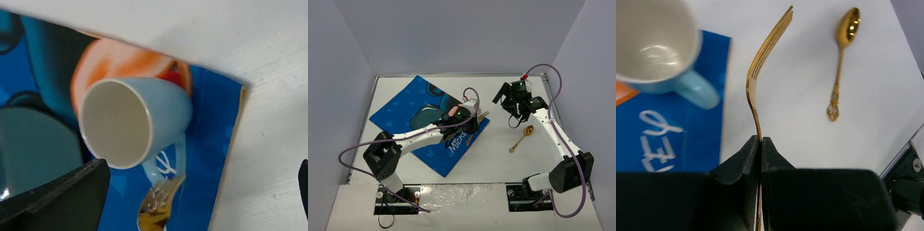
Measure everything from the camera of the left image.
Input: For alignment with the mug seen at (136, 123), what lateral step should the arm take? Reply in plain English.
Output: Approximately 68 mm left.
